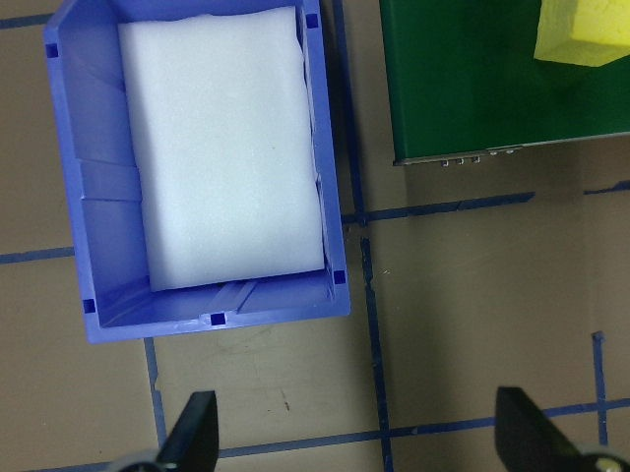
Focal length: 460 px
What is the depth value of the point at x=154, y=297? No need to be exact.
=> 433 millimeters
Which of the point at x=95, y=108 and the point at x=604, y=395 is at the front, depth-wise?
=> The point at x=95, y=108
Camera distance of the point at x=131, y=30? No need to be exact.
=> 429 millimeters
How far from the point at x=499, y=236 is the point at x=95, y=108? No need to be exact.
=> 400 millimeters
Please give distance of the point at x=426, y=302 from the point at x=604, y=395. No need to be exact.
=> 221 millimeters
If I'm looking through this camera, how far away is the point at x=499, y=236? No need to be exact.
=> 476 millimeters
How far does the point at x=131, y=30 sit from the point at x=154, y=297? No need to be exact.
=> 253 millimeters
